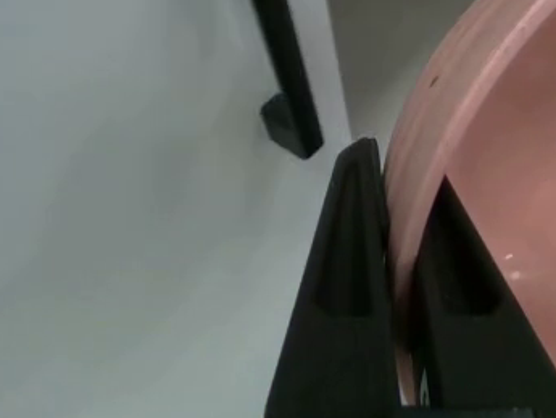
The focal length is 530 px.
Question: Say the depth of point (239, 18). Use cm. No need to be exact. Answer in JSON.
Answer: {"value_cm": 15}

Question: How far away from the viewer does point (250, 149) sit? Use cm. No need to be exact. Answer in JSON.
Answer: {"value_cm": 18}

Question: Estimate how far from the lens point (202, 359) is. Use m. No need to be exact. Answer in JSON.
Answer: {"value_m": 0.24}

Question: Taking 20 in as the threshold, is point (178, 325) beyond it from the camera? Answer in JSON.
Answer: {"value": false}

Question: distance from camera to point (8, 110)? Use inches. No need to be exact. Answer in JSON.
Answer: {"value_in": 5}

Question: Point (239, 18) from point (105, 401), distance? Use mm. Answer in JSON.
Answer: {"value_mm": 144}

